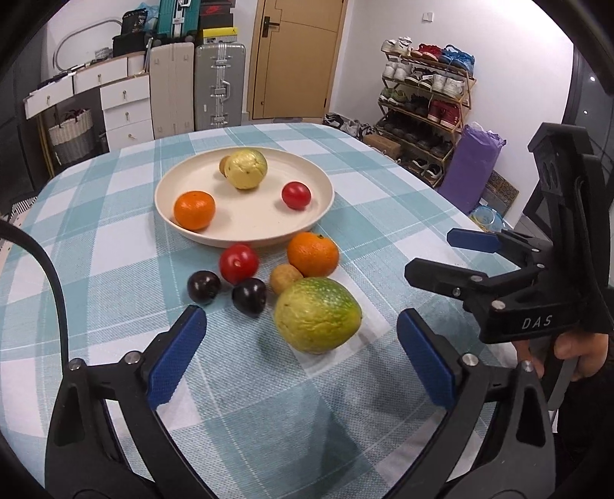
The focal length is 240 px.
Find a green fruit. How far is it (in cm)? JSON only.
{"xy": [316, 316], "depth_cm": 12.9}
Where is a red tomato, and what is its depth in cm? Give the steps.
Location: (240, 262)
Edges: (220, 271), (256, 254)
Apparent span = √((256 − 220)² + (271 − 254)²) = 40 px
Physical span ≈ 3.2 cm
Distance = focal length × physical span ÷ apparent span = 240 × 3.2 ÷ 40 = 19.2 cm
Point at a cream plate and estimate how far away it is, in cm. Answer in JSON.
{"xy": [256, 217], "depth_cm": 26.0}
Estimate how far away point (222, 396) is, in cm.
12.5
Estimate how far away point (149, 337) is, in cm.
14.2
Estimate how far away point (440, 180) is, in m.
1.611
